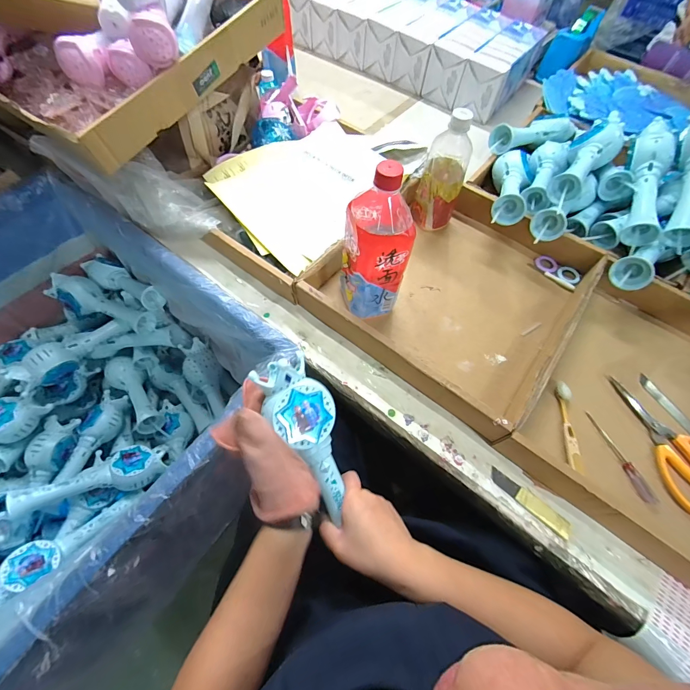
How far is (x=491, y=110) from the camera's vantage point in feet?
2.52

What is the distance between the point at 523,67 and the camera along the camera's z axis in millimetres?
783

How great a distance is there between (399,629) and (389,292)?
1.195 ft

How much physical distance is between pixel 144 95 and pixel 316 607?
647 millimetres

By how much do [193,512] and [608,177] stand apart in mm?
835

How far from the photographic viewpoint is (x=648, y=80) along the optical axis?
0.82 m

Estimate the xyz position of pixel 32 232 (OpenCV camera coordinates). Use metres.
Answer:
(-0.588, -0.213, 0.633)

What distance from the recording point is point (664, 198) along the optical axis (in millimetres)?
552

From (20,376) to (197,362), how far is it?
28.1 cm

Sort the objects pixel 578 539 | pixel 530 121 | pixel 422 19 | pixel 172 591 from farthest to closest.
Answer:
pixel 422 19 → pixel 530 121 → pixel 172 591 → pixel 578 539

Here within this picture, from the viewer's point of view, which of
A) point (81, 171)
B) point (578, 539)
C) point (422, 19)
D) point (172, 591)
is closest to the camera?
point (578, 539)

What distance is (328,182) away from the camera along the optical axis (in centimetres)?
59.3

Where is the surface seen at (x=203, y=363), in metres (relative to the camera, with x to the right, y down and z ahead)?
(-0.294, 0.038, 0.696)

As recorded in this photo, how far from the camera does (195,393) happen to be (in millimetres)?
742

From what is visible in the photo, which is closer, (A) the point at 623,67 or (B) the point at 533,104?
(B) the point at 533,104

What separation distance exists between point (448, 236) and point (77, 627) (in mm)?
725

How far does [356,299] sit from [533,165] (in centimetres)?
47.0

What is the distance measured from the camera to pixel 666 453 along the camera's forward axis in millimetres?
438

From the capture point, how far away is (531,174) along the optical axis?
62.4 cm

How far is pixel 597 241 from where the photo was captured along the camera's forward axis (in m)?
0.58

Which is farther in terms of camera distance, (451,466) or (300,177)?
(300,177)

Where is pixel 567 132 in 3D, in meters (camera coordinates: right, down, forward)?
(0.455, -0.434, 0.686)

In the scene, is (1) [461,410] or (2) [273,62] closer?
(1) [461,410]
